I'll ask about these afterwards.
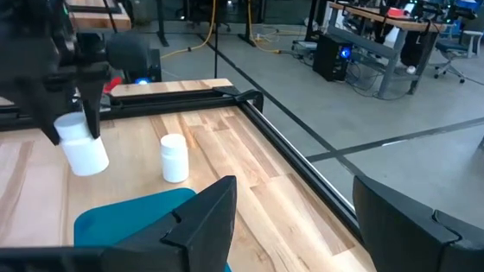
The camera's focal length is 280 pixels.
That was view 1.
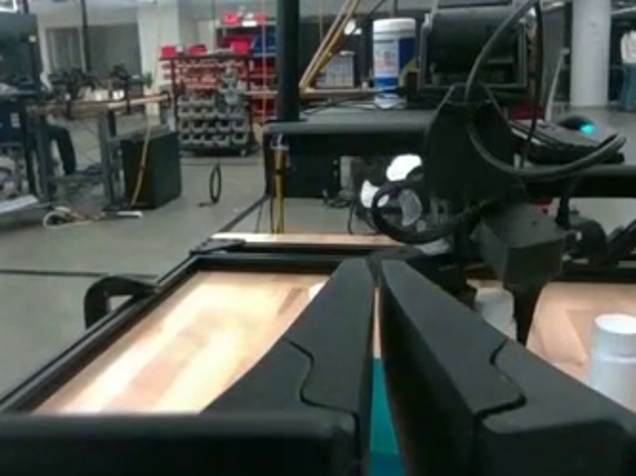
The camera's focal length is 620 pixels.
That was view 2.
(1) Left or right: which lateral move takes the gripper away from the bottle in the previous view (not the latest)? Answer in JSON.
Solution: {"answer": "right"}
